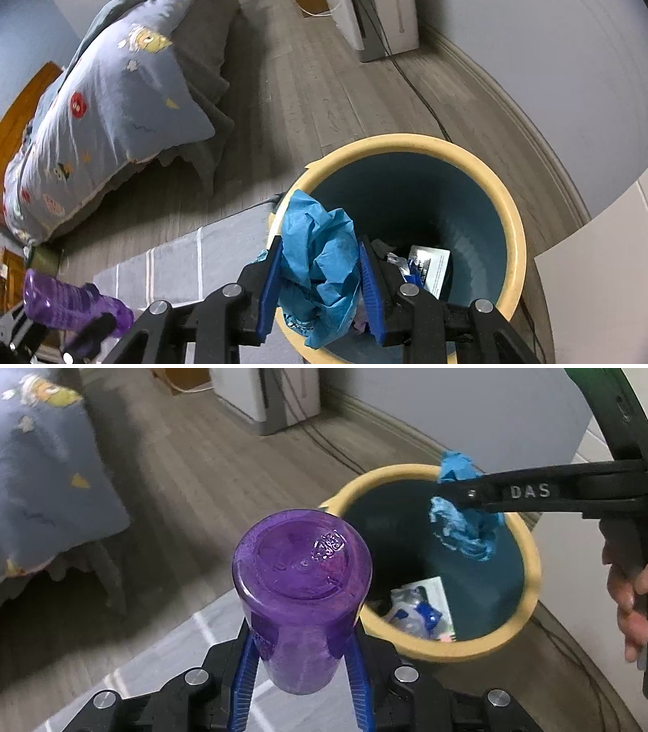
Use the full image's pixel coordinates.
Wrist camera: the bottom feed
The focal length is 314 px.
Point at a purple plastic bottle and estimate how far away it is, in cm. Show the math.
Position in the image: (303, 591)
Edge pixels: (246, 619), (371, 577)
Apparent size = sqrt((371 - 246)**2 + (619 - 577)**2) = 132 px
Physical size ~ 3.5 cm
Distance from the camera = focal length * physical size / apparent size = 314 * 3.5 / 132 = 8.3 cm
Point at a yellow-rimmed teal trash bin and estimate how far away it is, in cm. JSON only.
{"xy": [527, 560], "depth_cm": 29.7}
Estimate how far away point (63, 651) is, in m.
0.518
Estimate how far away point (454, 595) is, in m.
0.495
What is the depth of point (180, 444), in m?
0.970
